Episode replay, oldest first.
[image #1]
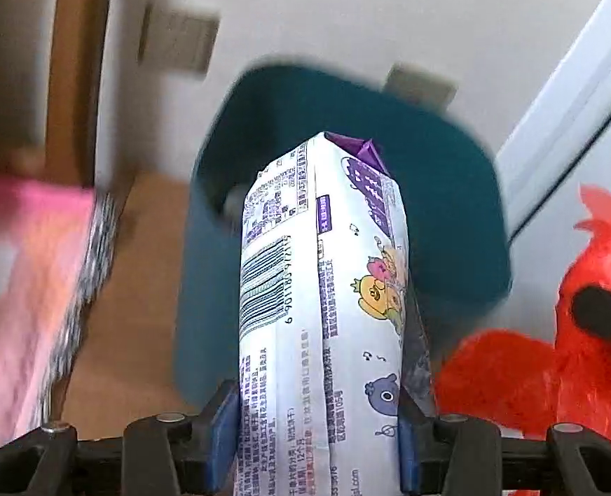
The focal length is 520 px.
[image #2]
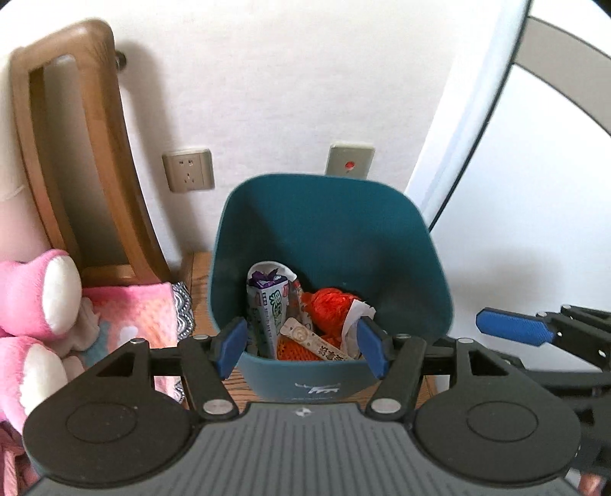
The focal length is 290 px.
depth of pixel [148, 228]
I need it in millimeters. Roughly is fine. Approximately 383mm
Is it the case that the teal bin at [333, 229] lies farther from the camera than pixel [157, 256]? No
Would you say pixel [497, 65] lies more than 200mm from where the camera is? Yes
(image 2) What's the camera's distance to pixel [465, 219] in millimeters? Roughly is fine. Approximately 457mm
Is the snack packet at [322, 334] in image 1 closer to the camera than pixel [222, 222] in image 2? Yes
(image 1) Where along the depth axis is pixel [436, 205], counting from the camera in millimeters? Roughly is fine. Approximately 442mm
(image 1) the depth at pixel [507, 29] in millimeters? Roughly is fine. Approximately 493mm
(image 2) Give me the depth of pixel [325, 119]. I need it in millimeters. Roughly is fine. Approximately 399mm
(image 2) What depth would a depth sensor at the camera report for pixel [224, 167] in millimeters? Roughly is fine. Approximately 436mm
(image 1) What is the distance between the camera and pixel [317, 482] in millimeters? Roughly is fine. Approximately 104mm
